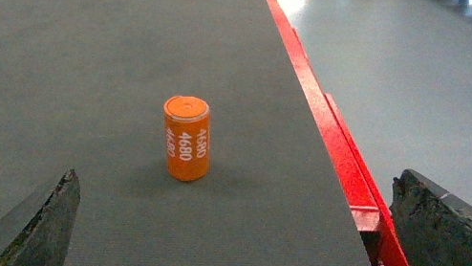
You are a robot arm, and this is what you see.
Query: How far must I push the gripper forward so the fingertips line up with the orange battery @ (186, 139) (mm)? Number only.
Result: 227
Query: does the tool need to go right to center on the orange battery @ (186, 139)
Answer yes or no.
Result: No
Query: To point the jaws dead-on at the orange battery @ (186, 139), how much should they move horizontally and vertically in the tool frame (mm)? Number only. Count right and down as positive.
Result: (-23, 152)
